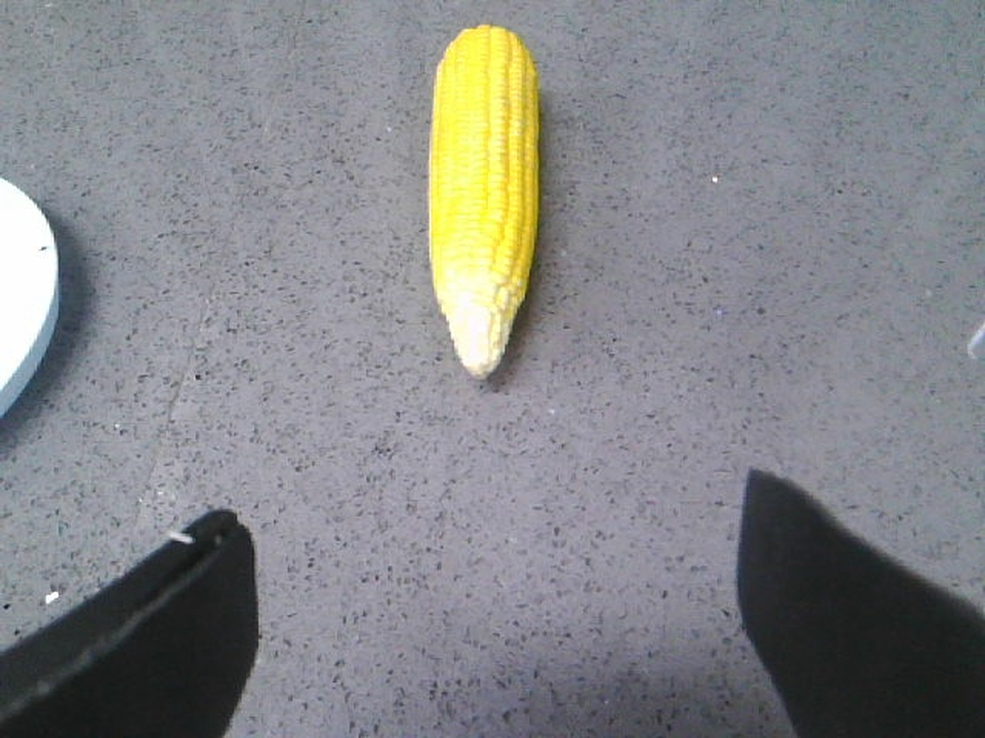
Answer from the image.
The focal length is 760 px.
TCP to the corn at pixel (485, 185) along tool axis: 21.3 centimeters.
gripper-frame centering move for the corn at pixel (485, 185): 0.6 centimeters to the left / 2.6 centimeters up.
